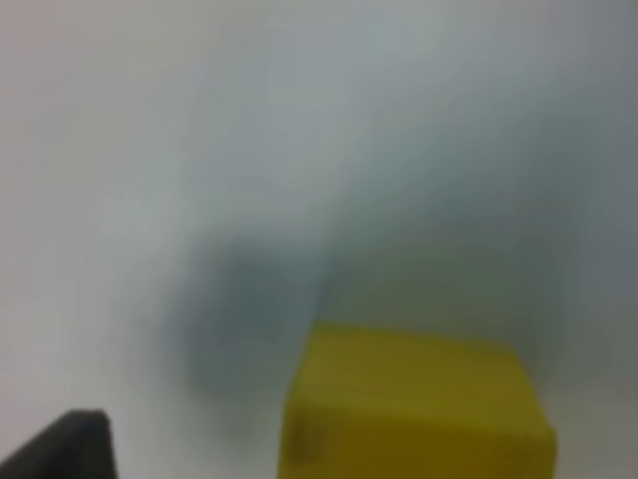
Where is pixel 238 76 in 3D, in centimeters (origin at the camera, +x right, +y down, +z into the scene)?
(-1.5, -3.1, 14.7)

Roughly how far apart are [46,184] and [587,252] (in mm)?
106

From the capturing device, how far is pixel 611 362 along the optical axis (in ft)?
0.49

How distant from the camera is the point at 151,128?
5.87 inches

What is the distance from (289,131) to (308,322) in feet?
0.12

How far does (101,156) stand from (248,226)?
31 mm

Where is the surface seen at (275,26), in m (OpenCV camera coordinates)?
(-0.008, -0.040, 0.145)

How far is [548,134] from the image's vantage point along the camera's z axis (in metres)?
0.14

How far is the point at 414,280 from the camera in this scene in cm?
15.0

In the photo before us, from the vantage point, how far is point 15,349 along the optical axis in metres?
0.16

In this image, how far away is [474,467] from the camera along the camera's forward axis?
0.11m

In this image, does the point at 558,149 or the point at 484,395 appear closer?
the point at 484,395

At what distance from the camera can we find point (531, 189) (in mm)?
146

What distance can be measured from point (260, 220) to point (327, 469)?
0.06m

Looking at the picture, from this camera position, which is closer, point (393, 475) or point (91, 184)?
point (393, 475)

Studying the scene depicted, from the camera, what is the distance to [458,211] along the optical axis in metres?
0.15

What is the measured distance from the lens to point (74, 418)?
4.50 inches

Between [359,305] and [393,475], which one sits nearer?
[393,475]

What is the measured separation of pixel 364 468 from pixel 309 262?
0.05 metres

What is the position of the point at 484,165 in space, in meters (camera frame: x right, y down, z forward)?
(0.032, -0.014, 0.146)

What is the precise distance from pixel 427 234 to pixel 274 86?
41 millimetres
